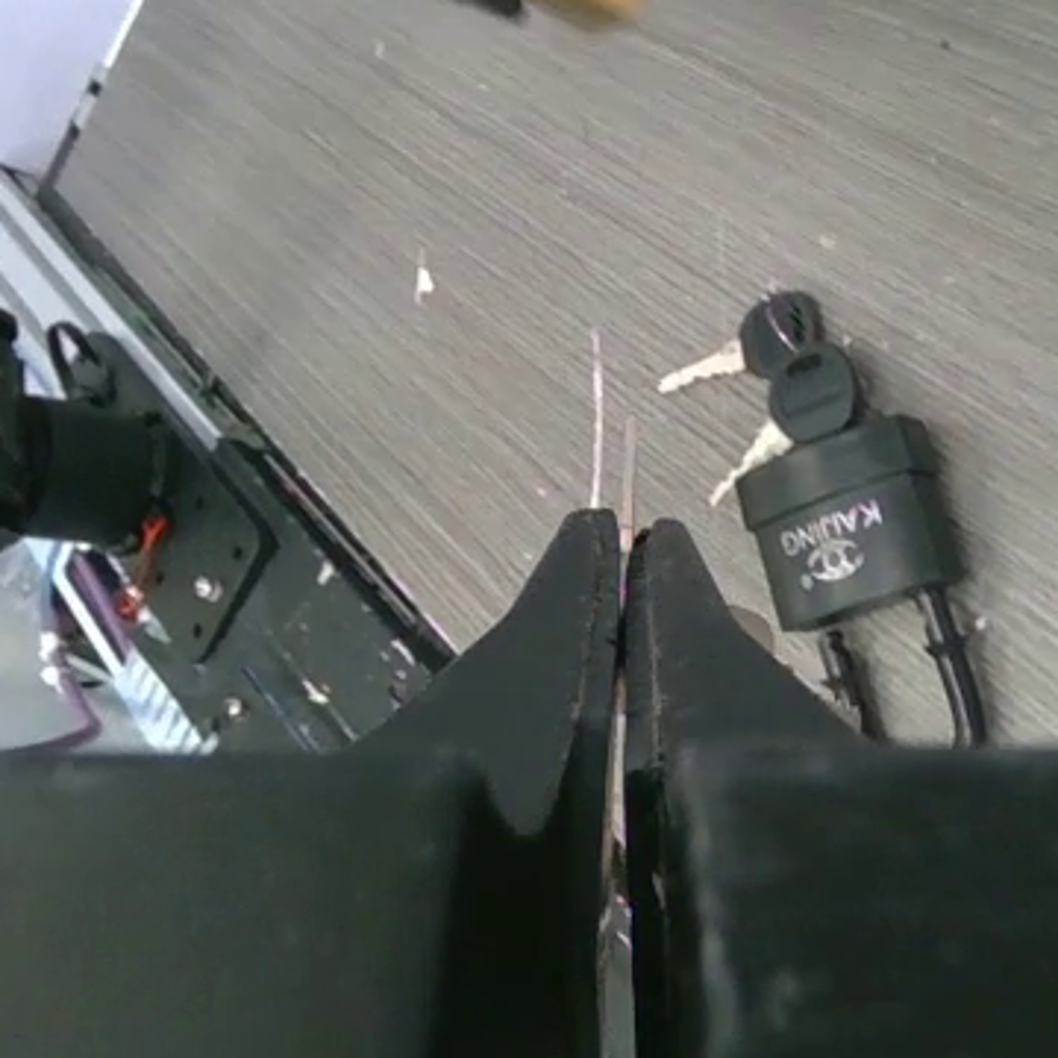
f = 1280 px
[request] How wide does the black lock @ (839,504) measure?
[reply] The black lock @ (839,504): about 5.3 centimetres.
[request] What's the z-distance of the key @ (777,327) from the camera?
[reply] Depth: 39.3 centimetres.
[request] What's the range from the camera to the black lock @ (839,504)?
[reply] About 35.1 centimetres from the camera.
